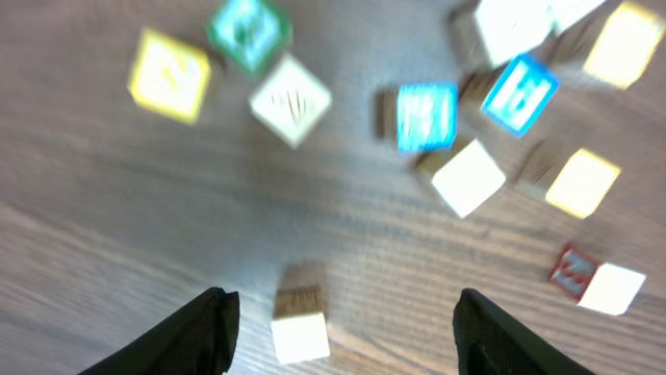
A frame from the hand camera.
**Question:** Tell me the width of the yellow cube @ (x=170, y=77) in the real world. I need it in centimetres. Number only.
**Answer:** 3.3

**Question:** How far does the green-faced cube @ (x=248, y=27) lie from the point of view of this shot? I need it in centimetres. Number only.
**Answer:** 15.3

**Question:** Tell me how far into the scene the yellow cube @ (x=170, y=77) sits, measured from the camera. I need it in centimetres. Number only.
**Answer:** 15.5

